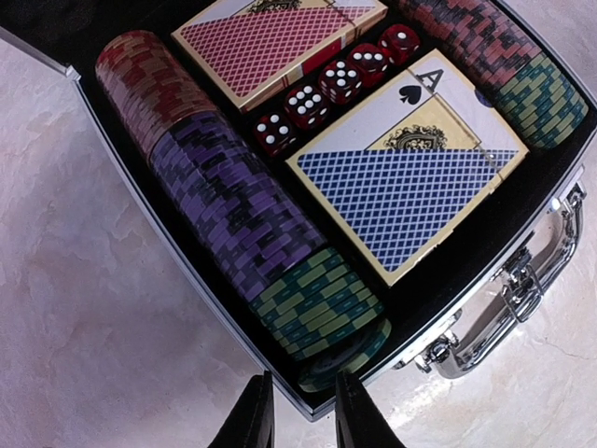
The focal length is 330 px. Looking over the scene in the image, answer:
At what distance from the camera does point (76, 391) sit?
15.3 cm

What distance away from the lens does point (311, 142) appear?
129 millimetres

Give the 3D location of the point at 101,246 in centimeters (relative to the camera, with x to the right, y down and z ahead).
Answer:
(-11.0, 1.2, 16.1)

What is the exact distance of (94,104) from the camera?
0.443 ft

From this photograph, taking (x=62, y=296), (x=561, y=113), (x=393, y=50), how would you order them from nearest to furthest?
(x=561, y=113) → (x=393, y=50) → (x=62, y=296)

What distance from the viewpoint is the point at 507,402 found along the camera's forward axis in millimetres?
132

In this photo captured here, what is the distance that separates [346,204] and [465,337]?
89 mm

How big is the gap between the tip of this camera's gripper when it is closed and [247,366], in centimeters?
6.1

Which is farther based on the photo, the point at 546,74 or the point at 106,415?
the point at 106,415

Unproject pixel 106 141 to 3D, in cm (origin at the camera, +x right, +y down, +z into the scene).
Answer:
(-8.9, -3.8, 13.1)

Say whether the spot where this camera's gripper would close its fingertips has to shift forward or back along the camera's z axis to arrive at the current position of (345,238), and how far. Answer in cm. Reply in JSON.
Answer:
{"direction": "forward", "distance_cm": 3.1}

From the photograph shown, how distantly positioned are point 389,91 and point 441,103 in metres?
0.023

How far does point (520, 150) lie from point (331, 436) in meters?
0.161

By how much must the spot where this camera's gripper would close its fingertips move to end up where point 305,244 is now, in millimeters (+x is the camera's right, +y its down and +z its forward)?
(1, -44, 17)

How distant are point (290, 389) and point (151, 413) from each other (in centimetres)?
9.6

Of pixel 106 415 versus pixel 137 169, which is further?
pixel 106 415

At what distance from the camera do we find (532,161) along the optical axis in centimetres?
11.9

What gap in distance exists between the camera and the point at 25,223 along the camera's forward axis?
169 millimetres

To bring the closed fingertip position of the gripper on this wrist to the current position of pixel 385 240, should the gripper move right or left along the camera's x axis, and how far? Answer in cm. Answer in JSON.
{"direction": "right", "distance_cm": 3.1}

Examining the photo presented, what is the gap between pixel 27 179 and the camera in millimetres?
172

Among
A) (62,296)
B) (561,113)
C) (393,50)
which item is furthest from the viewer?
(62,296)

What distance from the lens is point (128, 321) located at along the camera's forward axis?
15.5 cm

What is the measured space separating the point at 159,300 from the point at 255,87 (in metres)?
0.112

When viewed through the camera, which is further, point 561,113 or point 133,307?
point 133,307

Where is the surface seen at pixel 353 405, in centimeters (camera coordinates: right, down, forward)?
(1.3, 4.4, 7.2)

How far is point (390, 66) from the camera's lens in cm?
14.2
